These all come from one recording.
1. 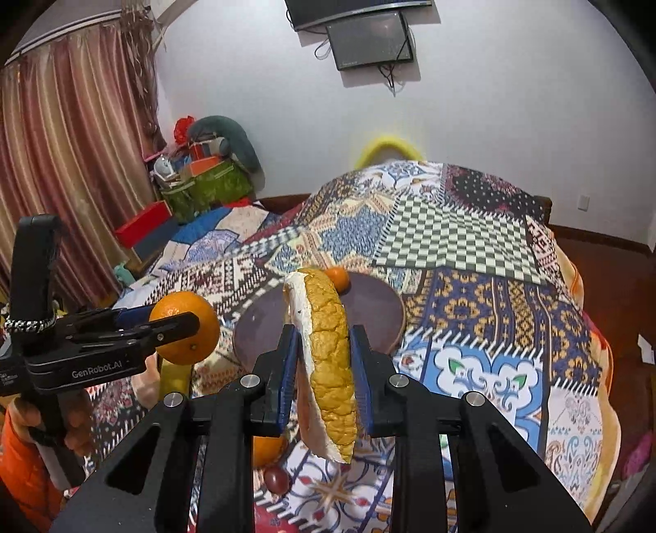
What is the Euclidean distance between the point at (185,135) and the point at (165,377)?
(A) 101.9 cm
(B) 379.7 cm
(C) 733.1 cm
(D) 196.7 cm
D
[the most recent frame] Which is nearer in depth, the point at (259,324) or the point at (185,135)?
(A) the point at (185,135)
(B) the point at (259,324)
B
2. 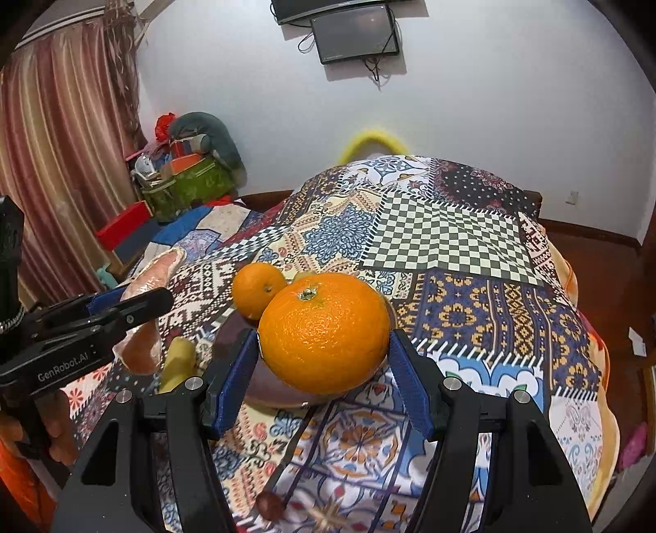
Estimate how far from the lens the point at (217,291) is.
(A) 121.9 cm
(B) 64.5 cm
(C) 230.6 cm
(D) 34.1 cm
D
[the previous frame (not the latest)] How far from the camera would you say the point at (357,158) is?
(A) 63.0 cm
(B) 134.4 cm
B
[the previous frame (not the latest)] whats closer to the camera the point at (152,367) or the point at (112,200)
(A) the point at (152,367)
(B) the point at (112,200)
A
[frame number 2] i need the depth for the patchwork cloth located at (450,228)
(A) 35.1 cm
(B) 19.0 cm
A
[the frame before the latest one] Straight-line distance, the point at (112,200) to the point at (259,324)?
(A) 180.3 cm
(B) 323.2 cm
A
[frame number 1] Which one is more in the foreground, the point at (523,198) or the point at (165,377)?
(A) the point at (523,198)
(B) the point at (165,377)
B
